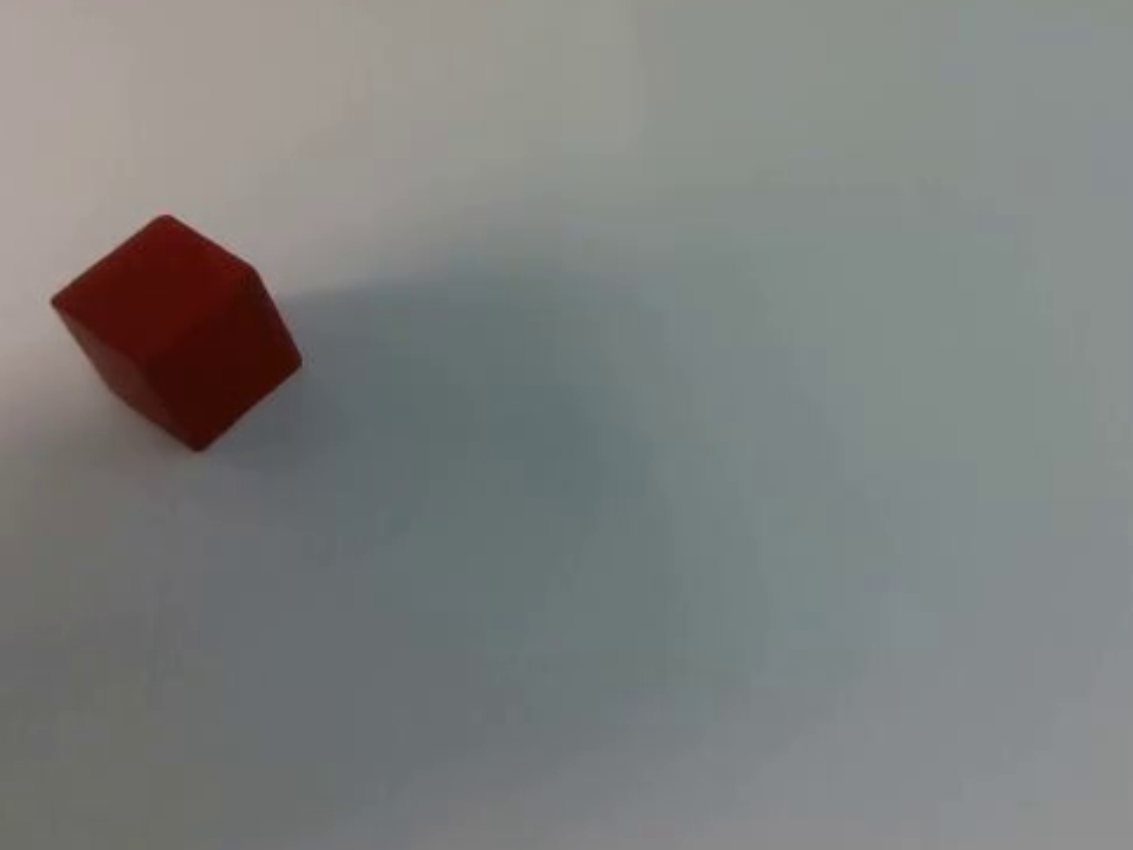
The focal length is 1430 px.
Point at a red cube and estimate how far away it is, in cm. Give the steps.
Pixel: (180, 327)
Edges: (119, 248), (246, 412)
Size in the image = sqrt((246 - 119)^2 + (412 - 248)^2) = 207 px
True size: about 6.8 cm
Distance from the camera = focal length * true size / size in the image = 1430 * 6.8 / 207 = 47.0 cm
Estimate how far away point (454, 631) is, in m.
0.445
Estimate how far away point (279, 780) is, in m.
0.421
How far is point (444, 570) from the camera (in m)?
0.459
